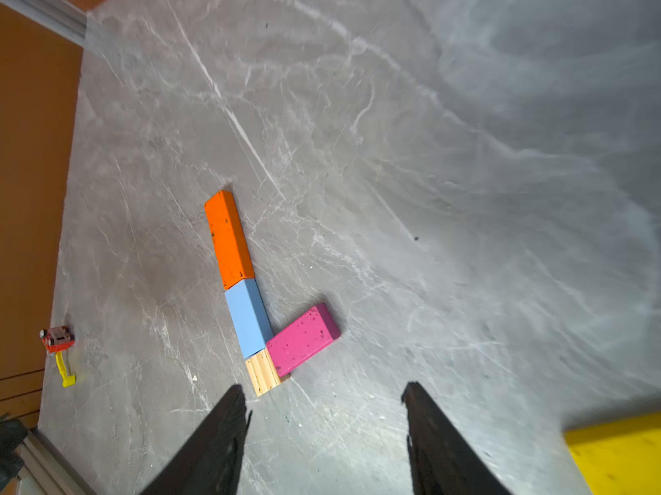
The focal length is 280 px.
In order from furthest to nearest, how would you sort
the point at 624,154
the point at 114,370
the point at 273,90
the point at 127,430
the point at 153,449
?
the point at 114,370
the point at 127,430
the point at 153,449
the point at 273,90
the point at 624,154

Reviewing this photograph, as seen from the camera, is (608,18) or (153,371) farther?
(153,371)

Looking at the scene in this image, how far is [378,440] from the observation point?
0.662 feet

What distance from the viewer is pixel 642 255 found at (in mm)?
144

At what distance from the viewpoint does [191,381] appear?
0.300 m

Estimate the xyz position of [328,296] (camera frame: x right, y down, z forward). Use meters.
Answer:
(-0.002, 0.037, 0.227)

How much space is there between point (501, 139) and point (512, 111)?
0.017 m

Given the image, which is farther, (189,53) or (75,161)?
(75,161)

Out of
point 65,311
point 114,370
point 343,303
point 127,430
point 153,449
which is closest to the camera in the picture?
point 343,303

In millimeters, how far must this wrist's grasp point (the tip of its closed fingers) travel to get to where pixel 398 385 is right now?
120

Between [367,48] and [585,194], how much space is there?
0.180m

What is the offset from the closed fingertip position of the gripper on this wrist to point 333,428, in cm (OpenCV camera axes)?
(0.3, 8.2, 12.2)

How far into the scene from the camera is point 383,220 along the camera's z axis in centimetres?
20.9

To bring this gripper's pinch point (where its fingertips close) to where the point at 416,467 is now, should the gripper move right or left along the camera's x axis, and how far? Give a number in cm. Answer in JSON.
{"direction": "right", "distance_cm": 2.7}

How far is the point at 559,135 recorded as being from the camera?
16.2cm

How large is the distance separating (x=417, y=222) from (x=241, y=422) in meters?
0.156

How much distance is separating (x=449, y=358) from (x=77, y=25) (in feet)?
2.578

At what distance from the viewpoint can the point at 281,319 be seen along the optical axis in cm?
24.8

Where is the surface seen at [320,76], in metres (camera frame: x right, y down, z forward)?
(-0.009, -0.142, 0.243)

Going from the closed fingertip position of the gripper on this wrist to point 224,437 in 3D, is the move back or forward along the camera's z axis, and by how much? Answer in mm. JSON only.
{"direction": "back", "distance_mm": 20}

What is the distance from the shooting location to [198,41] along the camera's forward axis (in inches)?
12.99

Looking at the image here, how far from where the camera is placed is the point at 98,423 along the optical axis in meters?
0.386

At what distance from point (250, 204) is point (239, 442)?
0.706 ft

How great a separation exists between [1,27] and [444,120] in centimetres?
71.8

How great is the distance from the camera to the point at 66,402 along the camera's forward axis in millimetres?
435

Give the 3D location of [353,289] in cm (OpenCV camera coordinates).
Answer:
(1.7, 3.0, 21.7)

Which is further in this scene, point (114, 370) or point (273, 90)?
point (114, 370)
